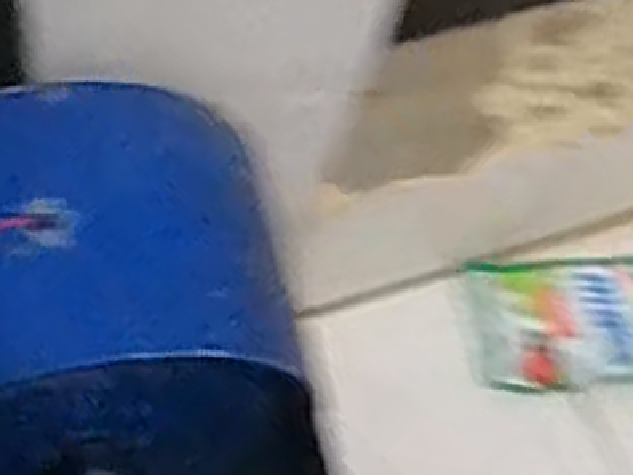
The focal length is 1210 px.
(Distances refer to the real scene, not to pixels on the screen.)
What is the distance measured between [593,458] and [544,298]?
0.18 meters

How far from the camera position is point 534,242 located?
1.40 meters

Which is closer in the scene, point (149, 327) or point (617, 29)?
point (149, 327)

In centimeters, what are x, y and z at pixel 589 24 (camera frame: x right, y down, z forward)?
(29.1, -22.9, 131.8)

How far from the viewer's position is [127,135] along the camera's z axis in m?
0.69

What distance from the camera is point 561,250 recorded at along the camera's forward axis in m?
1.42

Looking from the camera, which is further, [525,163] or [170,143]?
[525,163]

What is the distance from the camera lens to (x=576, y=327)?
137.1 centimetres

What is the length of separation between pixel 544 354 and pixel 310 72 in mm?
615

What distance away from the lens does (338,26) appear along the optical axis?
2.652 ft

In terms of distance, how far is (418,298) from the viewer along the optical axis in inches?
53.14

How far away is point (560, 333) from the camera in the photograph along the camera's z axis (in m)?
1.37

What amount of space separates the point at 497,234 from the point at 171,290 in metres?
0.74

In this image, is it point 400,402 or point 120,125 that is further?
point 400,402

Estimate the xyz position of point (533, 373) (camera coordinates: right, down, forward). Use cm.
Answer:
(23.0, 14.4, 134.7)

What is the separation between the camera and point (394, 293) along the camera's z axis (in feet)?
4.41

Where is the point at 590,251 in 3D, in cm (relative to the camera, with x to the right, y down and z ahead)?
(31.2, 1.4, 143.1)

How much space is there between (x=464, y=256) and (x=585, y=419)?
0.21m

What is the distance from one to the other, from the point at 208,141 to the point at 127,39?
83 mm

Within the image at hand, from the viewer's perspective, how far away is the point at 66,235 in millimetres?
662

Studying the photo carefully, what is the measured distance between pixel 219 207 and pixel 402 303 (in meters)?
0.67
